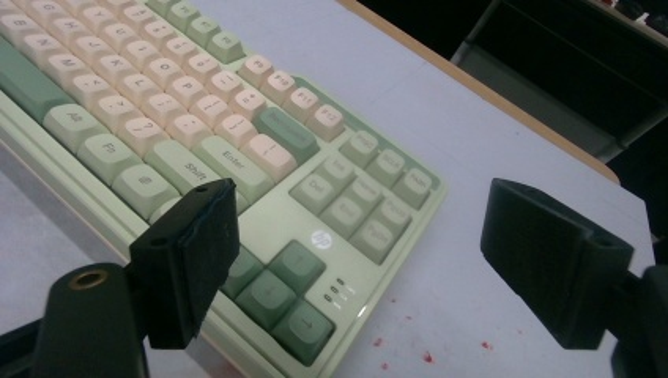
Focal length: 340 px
[request] Work out how far the surface at (662, 196) is from the camera's viewpoint.
[reply] 53.8 inches
[request] Tell me the distance from the viewpoint to the surface at (627, 208).
[reply] 13.7 inches
[request] Work out how far the surface at (60, 205) is from the camera's viewpoint.
[reply] 6.1 inches
[request] distance camera the surface at (549, 43)
[reply] 52.6 inches
[request] Depth check: which is nearer the camera, the surface at (463, 290) or the surface at (106, 177)?
[reply] the surface at (106, 177)
[request] I need to know: is the surface at (473, 128) over 30 inches from the camera?
[reply] no
